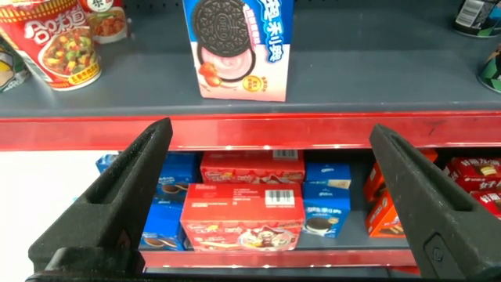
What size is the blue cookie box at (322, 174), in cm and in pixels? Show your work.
True size: about 8.8 cm
Edge pixels: (306, 174), (350, 176)
Apparent size = sqrt((350 - 306)^2 + (176 - 174)^2) = 44 px
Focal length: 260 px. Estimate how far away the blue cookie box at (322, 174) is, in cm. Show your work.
Distance from the camera = focal length * true size / apparent size = 260 * 8.8 / 44 = 52.0 cm
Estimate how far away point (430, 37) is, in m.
0.38
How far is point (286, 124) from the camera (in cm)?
25.3
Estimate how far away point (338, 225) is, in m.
0.54
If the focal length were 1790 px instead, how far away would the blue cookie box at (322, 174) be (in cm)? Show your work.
Distance from the camera = focal length * true size / apparent size = 1790 * 8.8 / 44 = 358.0 cm
